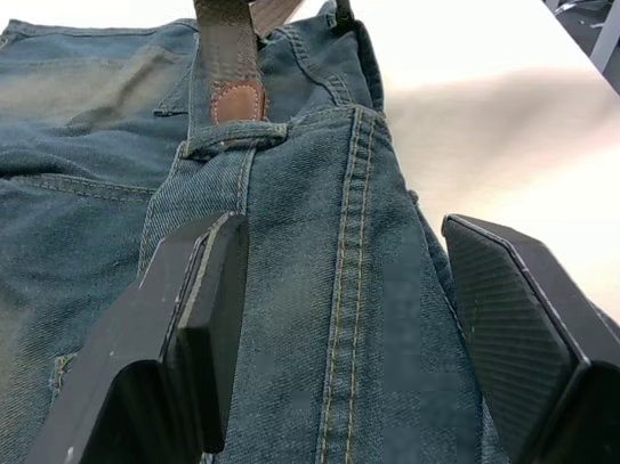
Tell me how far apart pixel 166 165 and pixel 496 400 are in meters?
0.21

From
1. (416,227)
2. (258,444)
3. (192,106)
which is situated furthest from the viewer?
(192,106)

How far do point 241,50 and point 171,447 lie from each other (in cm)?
23.2

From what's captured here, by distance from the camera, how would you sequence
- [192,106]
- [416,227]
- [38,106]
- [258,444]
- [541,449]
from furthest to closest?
[38,106], [192,106], [416,227], [258,444], [541,449]

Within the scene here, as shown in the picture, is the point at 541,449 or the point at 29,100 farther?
the point at 29,100

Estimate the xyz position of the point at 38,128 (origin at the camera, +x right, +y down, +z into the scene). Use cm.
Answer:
(-17.1, -6.5, 27.8)

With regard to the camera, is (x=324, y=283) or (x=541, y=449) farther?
(x=324, y=283)

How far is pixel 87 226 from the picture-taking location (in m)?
0.21

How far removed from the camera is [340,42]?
29.4cm

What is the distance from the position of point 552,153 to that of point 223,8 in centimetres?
20.3

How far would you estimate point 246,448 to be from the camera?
0.439ft

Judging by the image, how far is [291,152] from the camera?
204mm

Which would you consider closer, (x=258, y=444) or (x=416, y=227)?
(x=258, y=444)

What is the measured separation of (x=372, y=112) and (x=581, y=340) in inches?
6.96

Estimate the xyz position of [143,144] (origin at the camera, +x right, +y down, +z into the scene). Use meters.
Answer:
(-0.099, -0.052, 0.264)

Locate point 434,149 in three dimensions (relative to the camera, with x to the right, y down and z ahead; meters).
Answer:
(0.071, -0.047, 0.257)

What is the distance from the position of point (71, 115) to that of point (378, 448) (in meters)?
0.28

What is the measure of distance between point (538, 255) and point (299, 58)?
0.848ft

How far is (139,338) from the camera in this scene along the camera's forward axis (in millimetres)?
57

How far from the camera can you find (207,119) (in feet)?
0.78

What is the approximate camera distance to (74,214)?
8.55 inches

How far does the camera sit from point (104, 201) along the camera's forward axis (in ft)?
0.74

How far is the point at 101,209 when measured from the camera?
0.726 feet
